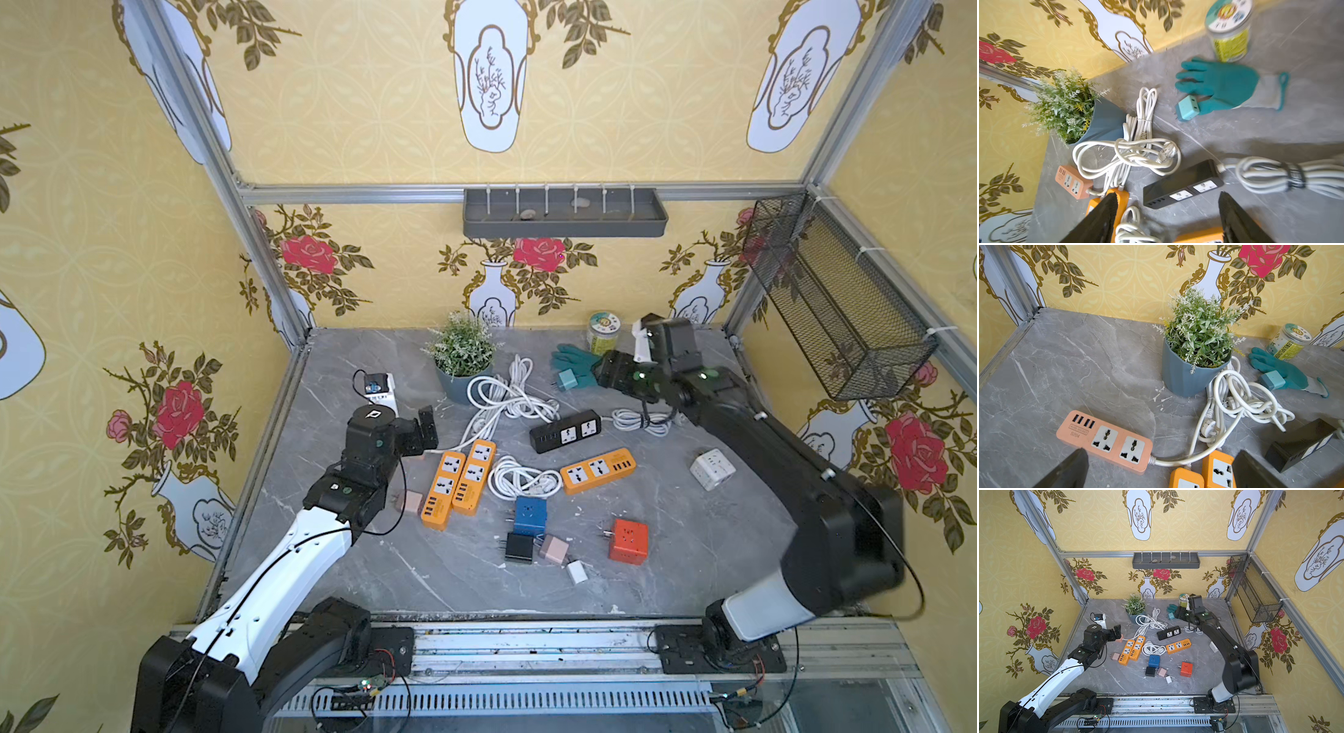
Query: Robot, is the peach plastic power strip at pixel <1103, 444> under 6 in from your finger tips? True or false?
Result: false
